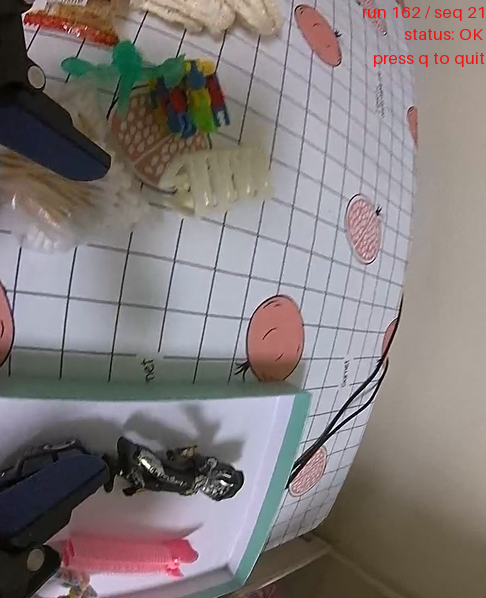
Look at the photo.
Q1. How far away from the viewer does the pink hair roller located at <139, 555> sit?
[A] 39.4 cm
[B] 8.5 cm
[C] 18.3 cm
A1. [C]

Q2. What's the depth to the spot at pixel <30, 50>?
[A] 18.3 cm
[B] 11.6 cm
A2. [B]

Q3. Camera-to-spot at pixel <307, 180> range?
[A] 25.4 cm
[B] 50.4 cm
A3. [A]

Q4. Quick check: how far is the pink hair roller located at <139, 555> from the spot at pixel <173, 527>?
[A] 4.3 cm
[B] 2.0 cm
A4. [A]

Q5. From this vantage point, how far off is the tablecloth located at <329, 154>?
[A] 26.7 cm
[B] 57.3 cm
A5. [A]

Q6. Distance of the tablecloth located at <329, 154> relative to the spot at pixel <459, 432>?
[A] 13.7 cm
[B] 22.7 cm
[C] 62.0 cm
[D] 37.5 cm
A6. [D]

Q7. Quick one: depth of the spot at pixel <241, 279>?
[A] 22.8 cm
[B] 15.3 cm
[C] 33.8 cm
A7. [A]

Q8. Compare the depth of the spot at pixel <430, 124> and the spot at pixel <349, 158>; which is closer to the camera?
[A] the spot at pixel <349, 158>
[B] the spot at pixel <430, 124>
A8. [A]

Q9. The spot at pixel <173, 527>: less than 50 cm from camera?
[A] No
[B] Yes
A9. [B]

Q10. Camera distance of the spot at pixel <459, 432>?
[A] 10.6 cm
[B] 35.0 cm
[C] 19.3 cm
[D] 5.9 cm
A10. [B]

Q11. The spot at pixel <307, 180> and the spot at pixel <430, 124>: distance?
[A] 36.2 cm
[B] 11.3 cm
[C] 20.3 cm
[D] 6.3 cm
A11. [A]

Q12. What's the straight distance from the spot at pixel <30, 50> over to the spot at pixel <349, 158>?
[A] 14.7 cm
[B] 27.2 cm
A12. [B]

